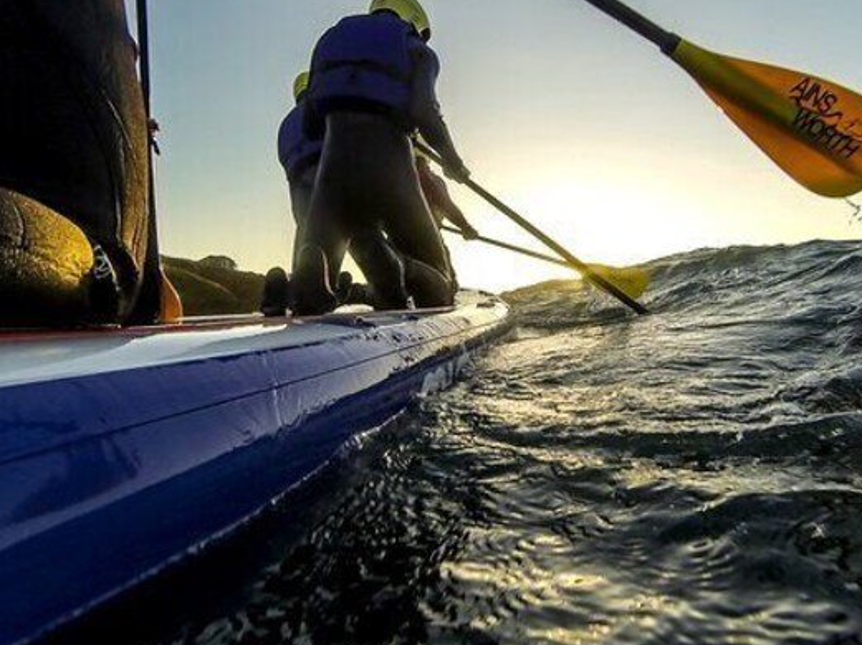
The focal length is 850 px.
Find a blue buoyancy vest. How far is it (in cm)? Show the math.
Position in the image: (364, 66)
Edges: (306, 95), (421, 40)
Span in pixels = √((421 − 306)² + (95 − 40)²) = 127 px
Actual span ≈ 49.4 cm
Distance from the camera = focal length × actual span ÷ span in pixels = 850 × 49.4 ÷ 127 = 330.6 cm
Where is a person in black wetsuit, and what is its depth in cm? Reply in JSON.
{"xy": [374, 161], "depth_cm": 324.8}
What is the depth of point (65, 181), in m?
1.396
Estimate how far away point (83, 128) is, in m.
1.401
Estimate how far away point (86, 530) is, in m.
1.180
